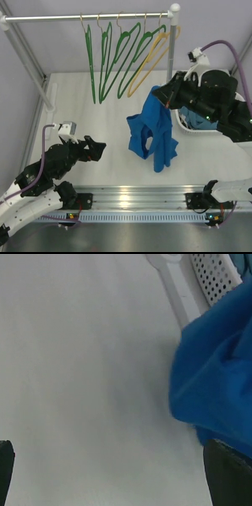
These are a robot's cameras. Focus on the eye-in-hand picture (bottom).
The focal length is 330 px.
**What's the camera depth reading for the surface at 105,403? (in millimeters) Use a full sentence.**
From the lens, the surface at 105,403 is about 422 millimetres away.

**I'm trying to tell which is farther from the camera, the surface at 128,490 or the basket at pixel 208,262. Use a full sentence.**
Checking the surface at 128,490 against the basket at pixel 208,262, the farther from the camera turns out to be the basket at pixel 208,262.

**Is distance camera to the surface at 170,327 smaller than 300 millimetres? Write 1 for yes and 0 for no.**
0

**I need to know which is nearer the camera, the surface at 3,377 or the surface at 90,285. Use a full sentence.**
Checking the surface at 3,377 against the surface at 90,285, the one with less depth is the surface at 3,377.

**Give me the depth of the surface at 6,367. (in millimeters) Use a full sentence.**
The z-distance from the camera to the surface at 6,367 is 379 millimetres.

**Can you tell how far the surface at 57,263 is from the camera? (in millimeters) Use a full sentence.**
In camera coordinates, the surface at 57,263 has a depth of 470 millimetres.

